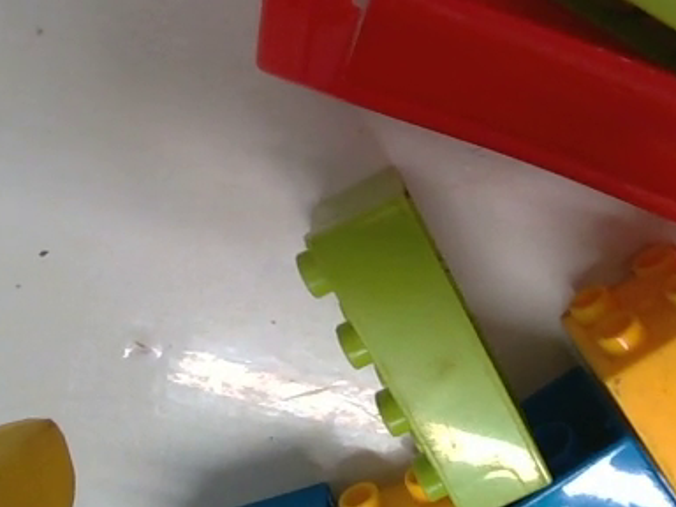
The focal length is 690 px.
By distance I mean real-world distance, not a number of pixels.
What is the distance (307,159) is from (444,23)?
0.056 m

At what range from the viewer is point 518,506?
0.136m

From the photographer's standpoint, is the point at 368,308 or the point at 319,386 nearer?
the point at 368,308

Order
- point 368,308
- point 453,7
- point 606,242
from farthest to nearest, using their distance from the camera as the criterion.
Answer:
point 606,242 > point 368,308 > point 453,7

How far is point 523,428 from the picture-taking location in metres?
0.130

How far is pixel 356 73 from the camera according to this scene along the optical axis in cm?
11.2

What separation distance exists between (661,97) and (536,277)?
62 millimetres

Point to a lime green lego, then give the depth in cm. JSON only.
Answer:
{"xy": [426, 347], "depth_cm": 12.7}

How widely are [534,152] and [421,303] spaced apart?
0.109 ft

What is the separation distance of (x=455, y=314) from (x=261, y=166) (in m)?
0.054

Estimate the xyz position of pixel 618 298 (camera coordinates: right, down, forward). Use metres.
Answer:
(0.060, 0.010, 0.147)

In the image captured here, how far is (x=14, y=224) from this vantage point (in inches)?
6.12

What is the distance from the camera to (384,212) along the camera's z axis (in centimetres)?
12.2

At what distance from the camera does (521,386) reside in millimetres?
163

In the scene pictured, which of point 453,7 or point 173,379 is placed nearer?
point 453,7

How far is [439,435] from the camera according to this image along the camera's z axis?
5.16 inches

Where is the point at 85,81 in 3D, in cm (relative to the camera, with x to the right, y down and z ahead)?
(-5.4, -3.7, 14.7)

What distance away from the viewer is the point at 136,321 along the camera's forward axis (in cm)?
16.1
